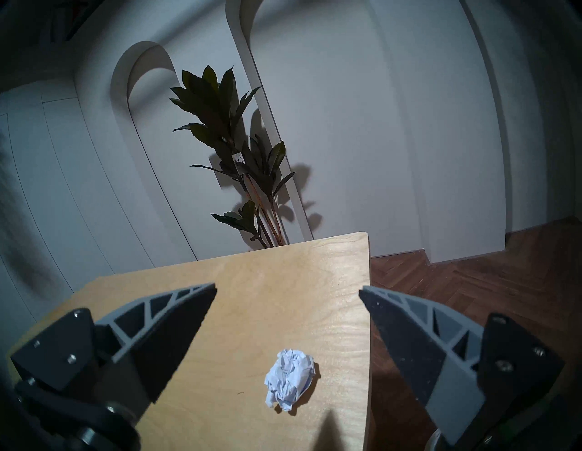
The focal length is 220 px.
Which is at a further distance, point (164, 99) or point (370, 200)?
point (164, 99)

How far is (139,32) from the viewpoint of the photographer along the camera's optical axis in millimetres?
1293

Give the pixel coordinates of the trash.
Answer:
(289, 382)

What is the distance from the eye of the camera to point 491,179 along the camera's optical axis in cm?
106.7

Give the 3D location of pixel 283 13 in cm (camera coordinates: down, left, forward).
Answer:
(-135.2, 2.8, 119.1)

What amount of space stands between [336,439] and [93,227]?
2384 millimetres

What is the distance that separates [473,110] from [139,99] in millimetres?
2460

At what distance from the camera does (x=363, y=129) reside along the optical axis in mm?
1353

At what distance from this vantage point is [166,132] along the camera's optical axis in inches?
69.87

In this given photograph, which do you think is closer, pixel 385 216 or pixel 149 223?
pixel 385 216

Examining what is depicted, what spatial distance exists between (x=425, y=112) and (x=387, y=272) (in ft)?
3.245

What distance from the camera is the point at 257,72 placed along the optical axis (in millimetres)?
1399

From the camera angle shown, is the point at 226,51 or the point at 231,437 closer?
the point at 231,437

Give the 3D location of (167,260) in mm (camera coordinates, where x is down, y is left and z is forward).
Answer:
(357, 1225, 2177)

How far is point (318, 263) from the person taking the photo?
39.2 cm

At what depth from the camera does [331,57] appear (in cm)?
123.5

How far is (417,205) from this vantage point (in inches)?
56.23

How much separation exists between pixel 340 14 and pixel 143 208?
2.179 meters
